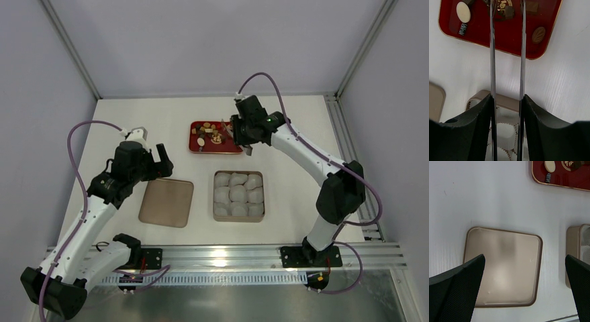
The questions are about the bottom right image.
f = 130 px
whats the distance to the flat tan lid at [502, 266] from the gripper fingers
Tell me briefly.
roughly 18.8 centimeters

